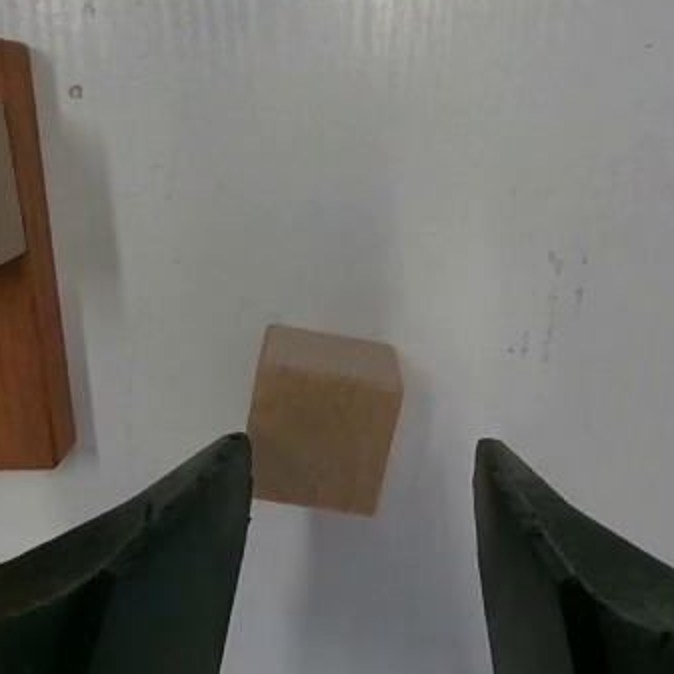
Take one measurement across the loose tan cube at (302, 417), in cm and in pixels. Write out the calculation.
Physical size: about 2.9 cm
Edges: (251, 408), (394, 435)
Apparent size = sqrt((394 - 251)^2 + (435 - 408)^2) = 146 px
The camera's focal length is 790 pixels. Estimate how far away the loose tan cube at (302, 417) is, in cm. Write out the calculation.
Distance from the camera = focal length * physical size / apparent size = 790 * 2.9 / 146 = 15.7 cm
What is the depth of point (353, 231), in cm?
17.6
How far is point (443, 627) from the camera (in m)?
0.210
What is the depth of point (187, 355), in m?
0.182
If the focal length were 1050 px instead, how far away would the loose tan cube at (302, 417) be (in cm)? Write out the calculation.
Distance from the camera = focal length * physical size / apparent size = 1050 * 2.9 / 146 = 20.9 cm
